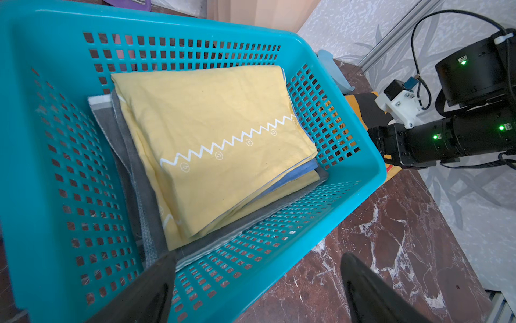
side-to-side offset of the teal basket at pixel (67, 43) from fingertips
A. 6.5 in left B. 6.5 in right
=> A.
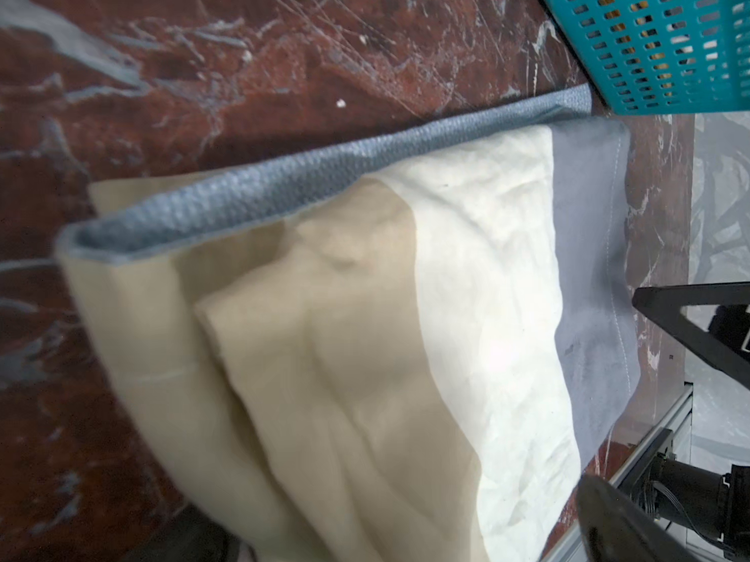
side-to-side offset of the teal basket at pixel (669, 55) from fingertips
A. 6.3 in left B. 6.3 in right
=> B.
